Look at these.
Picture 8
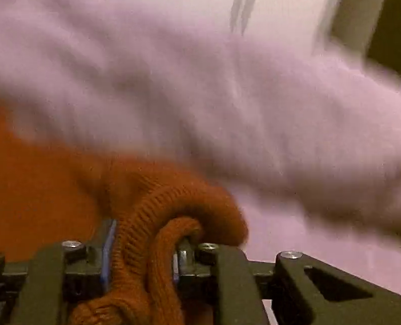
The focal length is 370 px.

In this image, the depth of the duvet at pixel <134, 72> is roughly 385 mm.
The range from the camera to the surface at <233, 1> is 1913 mm.
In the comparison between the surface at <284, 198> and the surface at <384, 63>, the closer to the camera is the surface at <284, 198>.
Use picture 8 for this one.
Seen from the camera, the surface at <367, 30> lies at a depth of 3345 mm.
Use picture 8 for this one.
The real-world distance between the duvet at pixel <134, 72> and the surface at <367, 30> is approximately 3658 mm.
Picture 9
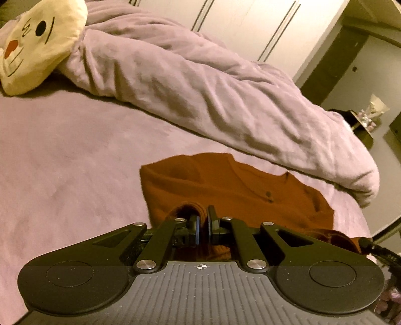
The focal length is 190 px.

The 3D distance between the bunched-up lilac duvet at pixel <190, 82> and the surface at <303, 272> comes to 418 mm.
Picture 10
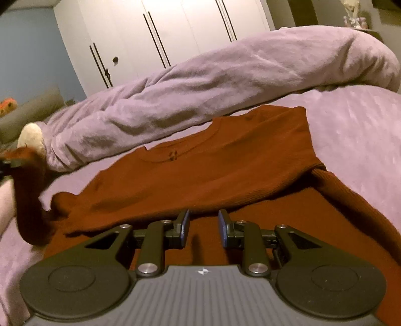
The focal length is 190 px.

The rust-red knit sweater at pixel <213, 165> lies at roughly 262 mm from the camera.
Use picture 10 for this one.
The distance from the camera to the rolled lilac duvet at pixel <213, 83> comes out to 414 mm.
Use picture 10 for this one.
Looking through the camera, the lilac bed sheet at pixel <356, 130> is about 222 mm away.
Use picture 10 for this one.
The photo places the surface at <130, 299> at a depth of 40 mm.
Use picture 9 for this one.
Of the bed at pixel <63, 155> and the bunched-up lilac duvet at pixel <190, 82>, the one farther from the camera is the bunched-up lilac duvet.
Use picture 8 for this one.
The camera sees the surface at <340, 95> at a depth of 425 mm.
